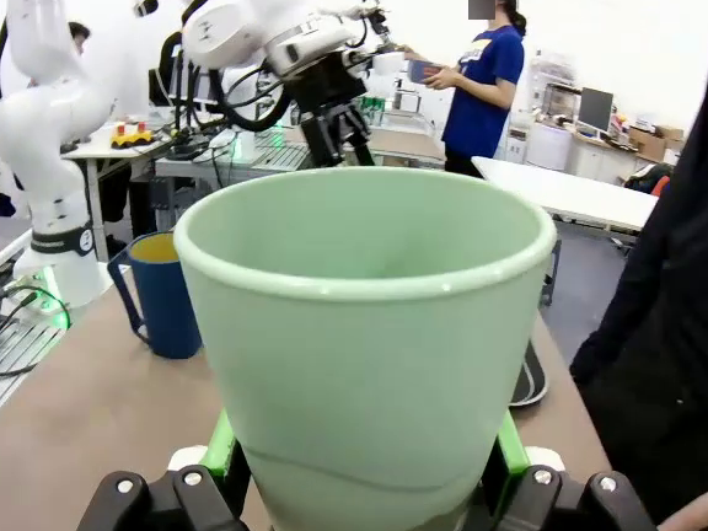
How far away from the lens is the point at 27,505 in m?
0.247

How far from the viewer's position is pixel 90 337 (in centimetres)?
44.8

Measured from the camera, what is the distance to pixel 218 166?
1.656 metres

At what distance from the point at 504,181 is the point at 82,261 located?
1.185 metres

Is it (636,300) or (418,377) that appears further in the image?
(636,300)

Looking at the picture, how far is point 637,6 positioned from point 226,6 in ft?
16.466

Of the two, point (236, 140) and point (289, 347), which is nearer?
point (289, 347)

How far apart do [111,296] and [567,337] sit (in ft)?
7.269

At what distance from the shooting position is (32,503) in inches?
9.87

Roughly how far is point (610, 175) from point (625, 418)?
389.3cm

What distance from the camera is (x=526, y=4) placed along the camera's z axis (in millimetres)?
3777

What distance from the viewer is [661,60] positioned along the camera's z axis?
3443mm

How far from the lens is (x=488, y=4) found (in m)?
1.782

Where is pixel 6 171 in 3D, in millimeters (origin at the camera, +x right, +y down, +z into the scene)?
(-2517, -701, 2459)

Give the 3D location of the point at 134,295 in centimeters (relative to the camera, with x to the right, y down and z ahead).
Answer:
(-28.6, 3.7, 53.0)

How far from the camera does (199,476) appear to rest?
0.090 meters

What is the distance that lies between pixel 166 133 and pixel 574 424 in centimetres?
209.2

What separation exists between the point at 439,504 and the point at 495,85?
1996mm

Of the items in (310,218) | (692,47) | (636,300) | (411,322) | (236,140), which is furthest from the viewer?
(692,47)

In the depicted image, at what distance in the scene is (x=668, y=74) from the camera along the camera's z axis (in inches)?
134.86

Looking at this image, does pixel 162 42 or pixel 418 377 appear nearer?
pixel 418 377

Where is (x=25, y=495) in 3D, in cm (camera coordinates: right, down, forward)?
(-27.2, 18.5, 25.4)

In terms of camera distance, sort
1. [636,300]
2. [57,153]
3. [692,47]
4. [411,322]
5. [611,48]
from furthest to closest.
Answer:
1. [611,48]
2. [692,47]
3. [57,153]
4. [636,300]
5. [411,322]
